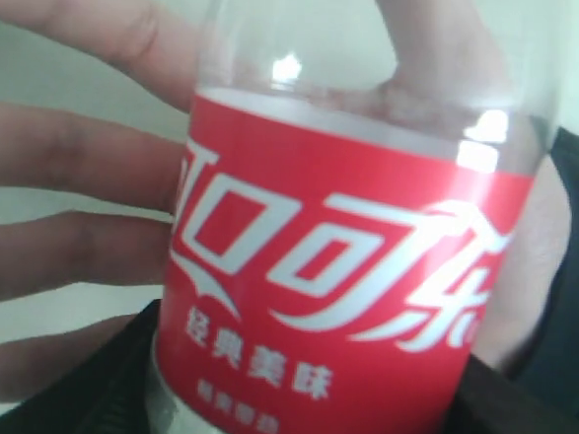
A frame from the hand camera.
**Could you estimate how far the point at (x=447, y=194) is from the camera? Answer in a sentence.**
Its depth is about 65mm.

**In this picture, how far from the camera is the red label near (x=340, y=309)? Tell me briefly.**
Roughly 66mm.

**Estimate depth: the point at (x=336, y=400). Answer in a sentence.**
It's roughly 68mm from the lens.

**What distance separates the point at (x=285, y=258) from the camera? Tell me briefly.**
Roughly 66mm from the viewpoint.

